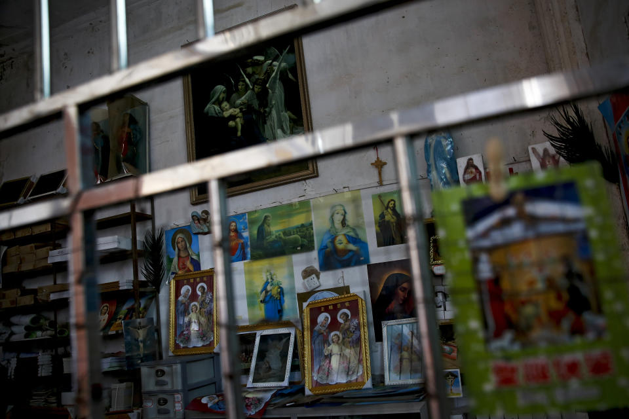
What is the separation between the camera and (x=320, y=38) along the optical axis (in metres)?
4.29

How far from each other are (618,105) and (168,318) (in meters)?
3.68

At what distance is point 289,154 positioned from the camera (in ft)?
3.20

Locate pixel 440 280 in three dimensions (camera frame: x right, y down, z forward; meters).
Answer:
(0.90, 0.50, 3.54)

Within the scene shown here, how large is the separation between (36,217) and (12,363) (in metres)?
4.53

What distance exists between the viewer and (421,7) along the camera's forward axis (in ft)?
13.0

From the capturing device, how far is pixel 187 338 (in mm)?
4195

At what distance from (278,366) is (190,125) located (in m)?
2.31

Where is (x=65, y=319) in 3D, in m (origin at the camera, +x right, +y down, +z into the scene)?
(-2.49, 1.10, 4.97)

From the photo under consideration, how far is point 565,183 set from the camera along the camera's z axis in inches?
32.2

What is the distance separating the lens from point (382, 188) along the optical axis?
12.7 feet

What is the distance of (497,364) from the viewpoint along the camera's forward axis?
80cm

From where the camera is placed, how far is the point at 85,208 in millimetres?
1123

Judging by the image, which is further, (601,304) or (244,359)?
(244,359)

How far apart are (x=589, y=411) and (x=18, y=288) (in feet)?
17.0

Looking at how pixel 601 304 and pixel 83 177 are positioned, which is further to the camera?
pixel 83 177

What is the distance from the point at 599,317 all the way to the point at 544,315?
79mm

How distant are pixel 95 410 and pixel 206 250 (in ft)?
10.9

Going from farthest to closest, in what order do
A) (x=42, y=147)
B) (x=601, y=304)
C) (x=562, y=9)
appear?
(x=42, y=147)
(x=562, y=9)
(x=601, y=304)

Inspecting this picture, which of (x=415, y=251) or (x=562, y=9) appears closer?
(x=415, y=251)

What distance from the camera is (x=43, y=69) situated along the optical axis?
1314mm

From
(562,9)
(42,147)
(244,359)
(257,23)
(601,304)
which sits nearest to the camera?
(601,304)

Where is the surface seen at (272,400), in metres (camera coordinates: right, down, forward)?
(-0.27, 1.26, 3.29)
